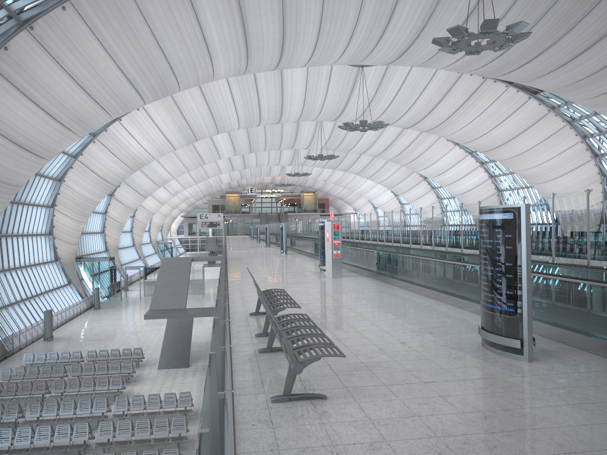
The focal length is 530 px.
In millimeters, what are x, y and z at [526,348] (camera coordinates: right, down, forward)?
(2642, 1439, 6239)

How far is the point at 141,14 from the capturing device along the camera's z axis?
23.4 m

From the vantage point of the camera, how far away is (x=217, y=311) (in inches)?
173

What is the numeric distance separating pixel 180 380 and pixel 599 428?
2103 cm

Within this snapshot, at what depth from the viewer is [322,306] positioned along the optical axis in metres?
10.9

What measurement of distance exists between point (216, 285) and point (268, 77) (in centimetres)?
2846

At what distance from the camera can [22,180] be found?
2861 cm

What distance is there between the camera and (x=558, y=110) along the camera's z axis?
4490cm

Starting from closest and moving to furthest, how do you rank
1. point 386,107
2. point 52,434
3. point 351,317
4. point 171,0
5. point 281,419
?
point 281,419 < point 351,317 < point 52,434 < point 171,0 < point 386,107

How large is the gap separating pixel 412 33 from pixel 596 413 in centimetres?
2746

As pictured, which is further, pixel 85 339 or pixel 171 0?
pixel 85 339

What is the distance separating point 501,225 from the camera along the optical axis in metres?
6.50

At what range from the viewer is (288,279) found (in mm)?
16536

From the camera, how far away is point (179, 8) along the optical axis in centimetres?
2382

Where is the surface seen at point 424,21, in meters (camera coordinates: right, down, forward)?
(6.40, -10.91, 27.77)

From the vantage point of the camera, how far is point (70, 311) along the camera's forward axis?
39.9m

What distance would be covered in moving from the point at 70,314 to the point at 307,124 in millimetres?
33723

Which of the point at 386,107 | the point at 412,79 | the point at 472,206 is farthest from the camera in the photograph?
the point at 386,107

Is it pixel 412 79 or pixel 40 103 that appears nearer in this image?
pixel 40 103

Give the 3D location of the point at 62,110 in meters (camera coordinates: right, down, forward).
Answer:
(-11.92, -5.79, 26.01)

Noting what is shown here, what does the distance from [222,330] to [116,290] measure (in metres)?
47.7

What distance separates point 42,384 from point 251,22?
732 inches

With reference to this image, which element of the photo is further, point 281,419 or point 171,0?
point 171,0
